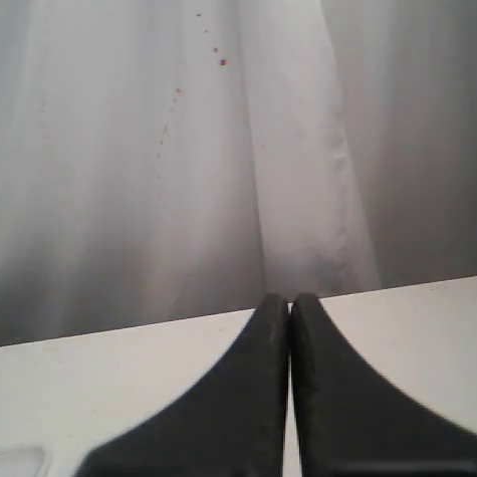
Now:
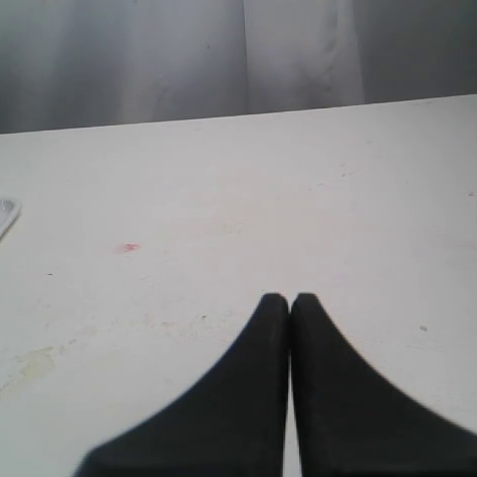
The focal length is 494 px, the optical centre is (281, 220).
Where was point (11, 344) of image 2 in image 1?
out of view
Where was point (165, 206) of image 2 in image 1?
hidden
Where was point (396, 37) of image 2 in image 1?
[407, 217]
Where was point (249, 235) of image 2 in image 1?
out of view
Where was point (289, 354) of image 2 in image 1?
on the gripper
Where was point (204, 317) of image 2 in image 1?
out of view
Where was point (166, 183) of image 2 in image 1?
hidden
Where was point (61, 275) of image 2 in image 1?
out of view
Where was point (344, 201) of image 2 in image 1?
hidden
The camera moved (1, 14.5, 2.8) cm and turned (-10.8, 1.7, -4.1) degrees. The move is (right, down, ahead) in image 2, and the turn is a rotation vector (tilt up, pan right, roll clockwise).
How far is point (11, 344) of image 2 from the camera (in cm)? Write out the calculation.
Same point in image 1: out of view, so can't triangulate
Depth by eye: about 37.1 cm
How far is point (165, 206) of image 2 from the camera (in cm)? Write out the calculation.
Same point in image 1: hidden, so can't triangulate
Depth by eye: about 51.7 cm
